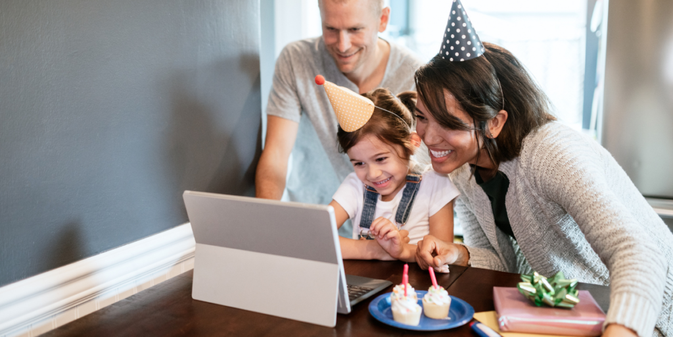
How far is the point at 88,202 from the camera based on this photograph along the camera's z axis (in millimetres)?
1125

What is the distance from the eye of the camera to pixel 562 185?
1074 millimetres

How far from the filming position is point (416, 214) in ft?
4.93

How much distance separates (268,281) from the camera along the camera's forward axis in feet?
3.15

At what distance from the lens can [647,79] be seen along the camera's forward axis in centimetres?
199

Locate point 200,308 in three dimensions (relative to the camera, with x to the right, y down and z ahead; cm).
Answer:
(-27, 28, 99)

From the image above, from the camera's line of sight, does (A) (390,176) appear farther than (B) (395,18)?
No

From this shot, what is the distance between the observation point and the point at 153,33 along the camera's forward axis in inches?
50.3

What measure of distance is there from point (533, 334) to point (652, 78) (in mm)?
1595

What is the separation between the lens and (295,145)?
2.16 meters

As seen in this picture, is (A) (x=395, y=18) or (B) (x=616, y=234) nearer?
(B) (x=616, y=234)

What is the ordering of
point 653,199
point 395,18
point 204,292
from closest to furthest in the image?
point 204,292
point 653,199
point 395,18

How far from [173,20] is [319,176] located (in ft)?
3.27

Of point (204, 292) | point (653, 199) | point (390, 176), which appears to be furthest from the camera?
point (653, 199)

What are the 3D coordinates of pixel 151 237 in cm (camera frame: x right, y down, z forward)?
(-48, 18, 131)

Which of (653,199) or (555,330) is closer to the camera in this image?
(555,330)

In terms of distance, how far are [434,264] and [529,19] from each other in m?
2.24

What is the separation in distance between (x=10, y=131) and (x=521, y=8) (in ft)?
9.00

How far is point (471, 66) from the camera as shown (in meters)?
1.25

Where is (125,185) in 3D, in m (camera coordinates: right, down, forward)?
(-0.52, 0.04, 1.22)

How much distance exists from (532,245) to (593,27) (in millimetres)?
1907

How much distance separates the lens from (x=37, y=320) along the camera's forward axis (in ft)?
3.37

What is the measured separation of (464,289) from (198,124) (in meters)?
0.88
